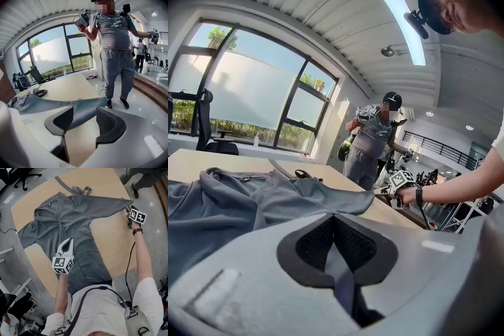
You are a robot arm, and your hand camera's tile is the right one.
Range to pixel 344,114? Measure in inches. 71.4
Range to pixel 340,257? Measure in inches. 6.4
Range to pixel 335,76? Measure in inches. 76.5
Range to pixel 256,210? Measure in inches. 6.9
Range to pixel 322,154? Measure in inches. 84.6
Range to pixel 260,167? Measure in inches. 15.4
